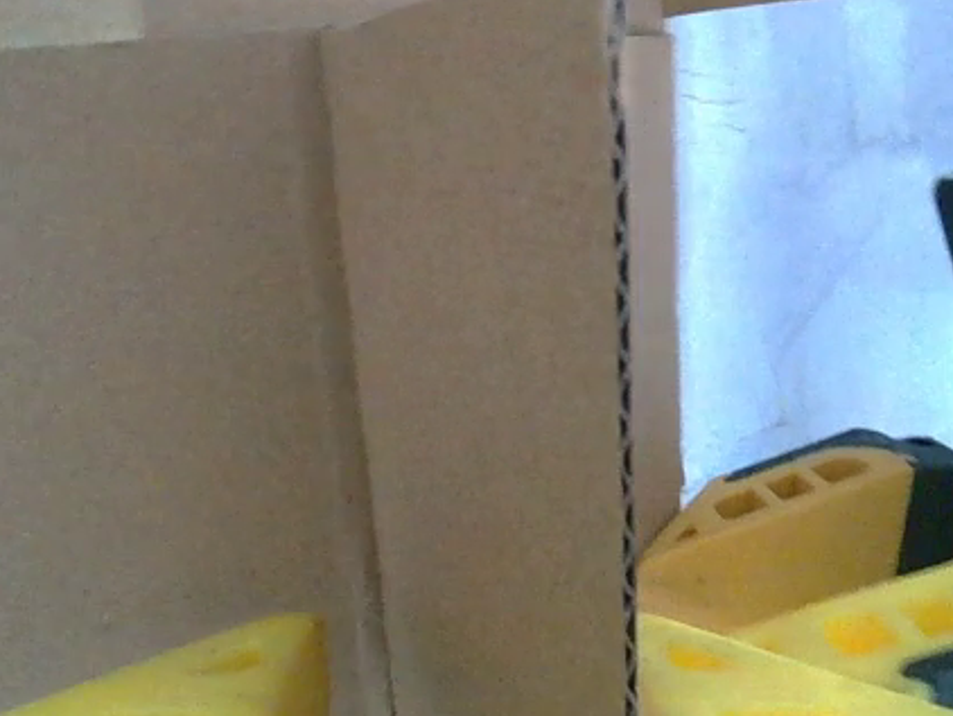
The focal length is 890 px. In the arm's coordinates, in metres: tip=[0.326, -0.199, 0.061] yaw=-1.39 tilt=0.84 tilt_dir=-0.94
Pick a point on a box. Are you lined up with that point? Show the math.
Box: at (208, 310)
Going straight down, the gripper lands at: (457, 661)
Offset right in the image ≈ -0.004 m
Offset up in the image ≈ 0.035 m
Image right, in the arm's axes = (cos(yaw), sin(yaw)) = (cos(-1.39), sin(-1.39)) = (0.180, -0.984)
Image up, in the arm's axes = (-sin(yaw), cos(yaw)) = (0.984, 0.180)
Move = offset right * image right + offset up * image up = -0.004 * (0.180, -0.984) + 0.035 * (0.984, 0.180) = (0.034, 0.010) m
Goal = tip + move = (0.326, -0.199) + (0.034, 0.010) = (0.360, -0.189) m
Length of the move = sqrt(0.034^2 + 0.010^2) = 0.035 m
Lined up (within 0.02 m)? 0.035 >= 0.02, so no
